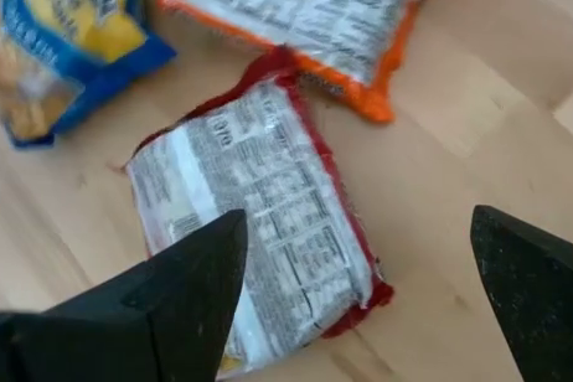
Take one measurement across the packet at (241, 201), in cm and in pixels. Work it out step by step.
Physical span ≈ 12.3 cm
Endpoints: (201, 107), (303, 345)
Apparent span = sqrt((303 - 201)^2 + (345 - 107)^2) = 259 px
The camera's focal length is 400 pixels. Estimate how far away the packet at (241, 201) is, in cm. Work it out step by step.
Distance = focal length * physical span / apparent span = 400 * 12.3 / 259 = 19.0 cm
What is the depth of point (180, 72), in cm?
23.5
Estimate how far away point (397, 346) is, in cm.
18.9
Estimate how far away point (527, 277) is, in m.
0.083
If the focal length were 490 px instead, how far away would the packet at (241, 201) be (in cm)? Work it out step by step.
Distance = focal length * physical span / apparent span = 490 * 12.3 / 259 = 23.3 cm
